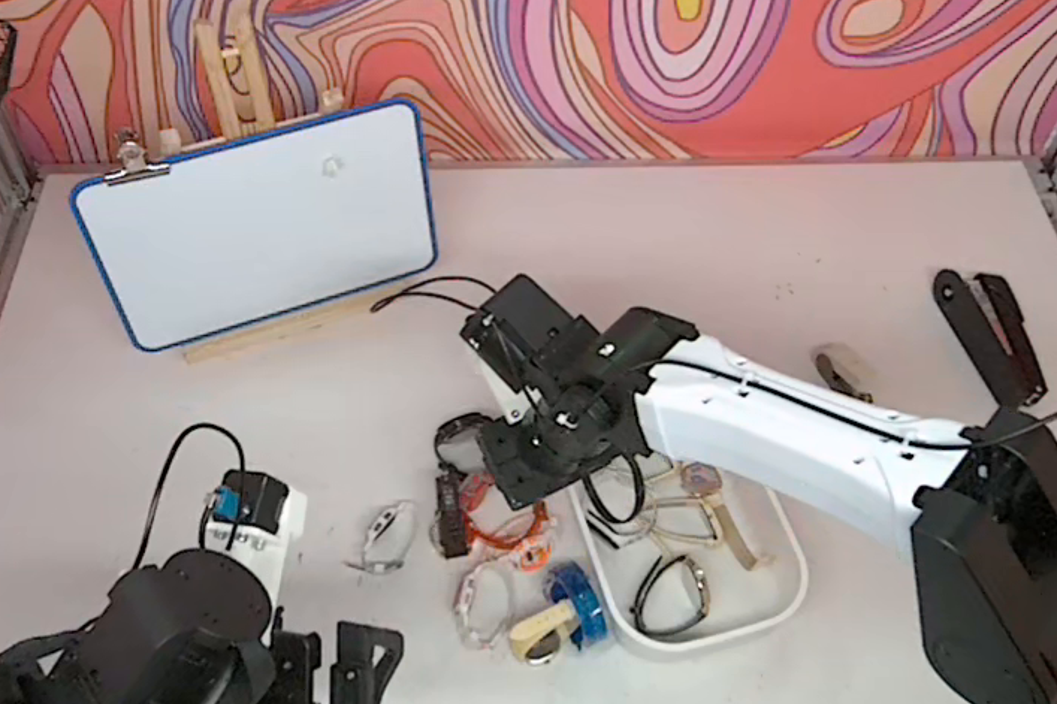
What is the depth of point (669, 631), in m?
0.885
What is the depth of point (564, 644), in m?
0.884
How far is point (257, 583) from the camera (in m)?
0.536
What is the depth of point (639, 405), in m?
0.635
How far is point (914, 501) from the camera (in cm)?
51.7
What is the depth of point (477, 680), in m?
0.876
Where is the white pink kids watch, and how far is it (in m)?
(479, 601), 0.905 m
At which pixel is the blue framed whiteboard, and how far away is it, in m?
(253, 229), 0.912 m
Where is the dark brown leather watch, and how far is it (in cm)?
(450, 514), 90.6 cm
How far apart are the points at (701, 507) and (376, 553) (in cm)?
28.0
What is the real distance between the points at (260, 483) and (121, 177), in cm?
38.0
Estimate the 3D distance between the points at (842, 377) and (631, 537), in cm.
26.4
